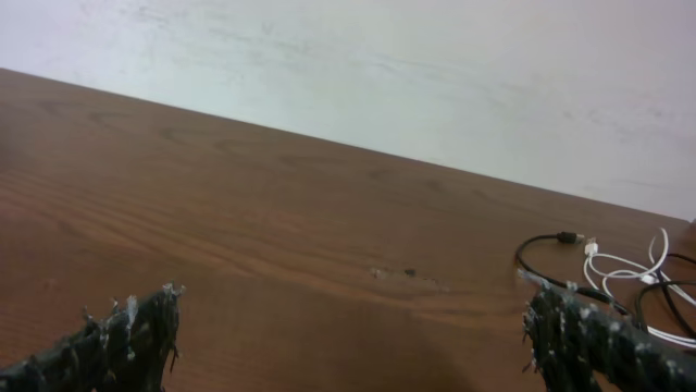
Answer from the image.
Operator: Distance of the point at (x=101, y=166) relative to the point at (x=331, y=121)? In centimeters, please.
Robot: approx. 34.2 centimeters
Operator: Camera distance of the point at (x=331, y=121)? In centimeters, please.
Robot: approx. 61.2 centimeters
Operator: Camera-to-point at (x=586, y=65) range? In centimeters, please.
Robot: approx. 51.8 centimeters
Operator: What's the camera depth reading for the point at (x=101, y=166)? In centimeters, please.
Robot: approx. 43.7 centimeters
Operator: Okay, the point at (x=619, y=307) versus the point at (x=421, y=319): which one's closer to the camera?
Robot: the point at (x=421, y=319)
